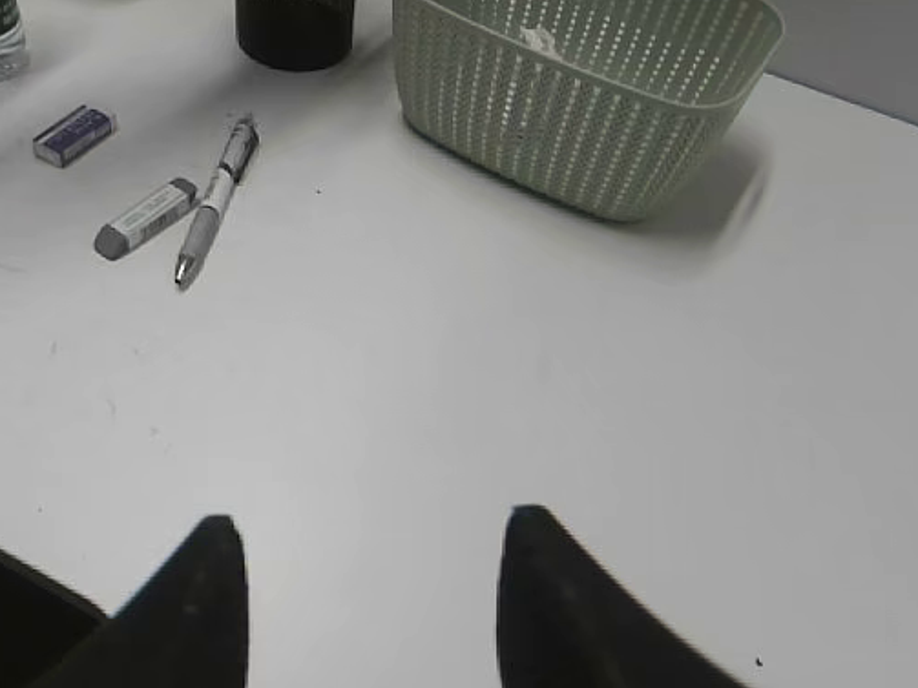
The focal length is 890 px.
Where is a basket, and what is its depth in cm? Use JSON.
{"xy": [595, 99], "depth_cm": 45.6}
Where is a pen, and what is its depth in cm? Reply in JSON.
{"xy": [243, 141], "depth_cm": 52.3}
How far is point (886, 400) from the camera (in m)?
0.45
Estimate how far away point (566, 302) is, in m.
0.47
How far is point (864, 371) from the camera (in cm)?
45.9
